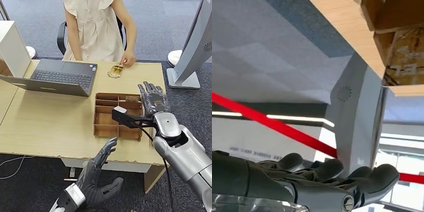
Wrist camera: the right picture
What distance separates the spot at pixel (370,37) from the camera in metres? -> Approximately 0.39 m.
What is the depth value of the spot at pixel (295,47) in metres? -> Approximately 2.11 m.
Tell me the distance from the viewpoint to the spot at pixel (236,138). Report lengths in metres. -> Approximately 4.56 m.
depth of the spot at pixel (366,158)
Report lengths in metres. -> Approximately 1.30 m.
